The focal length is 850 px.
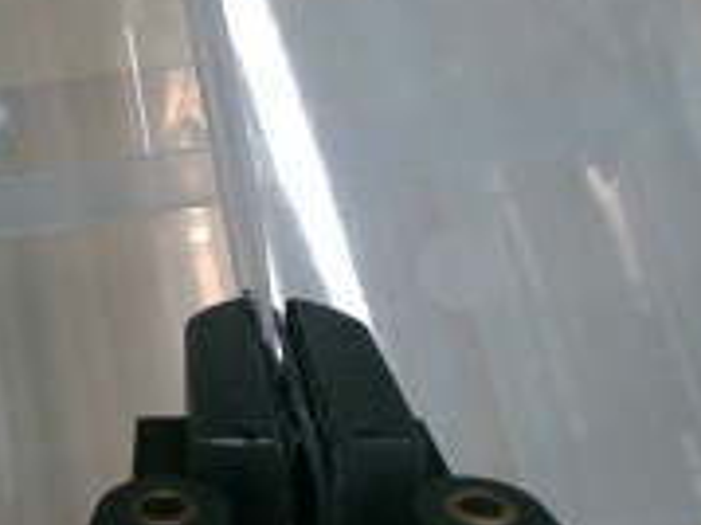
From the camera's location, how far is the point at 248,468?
77mm

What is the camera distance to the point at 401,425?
81 millimetres

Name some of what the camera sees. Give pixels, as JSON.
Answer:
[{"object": "lid", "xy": [256, 221]}]

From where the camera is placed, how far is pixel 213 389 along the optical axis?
3.37 inches

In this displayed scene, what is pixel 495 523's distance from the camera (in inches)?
2.82

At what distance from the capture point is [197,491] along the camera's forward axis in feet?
0.234
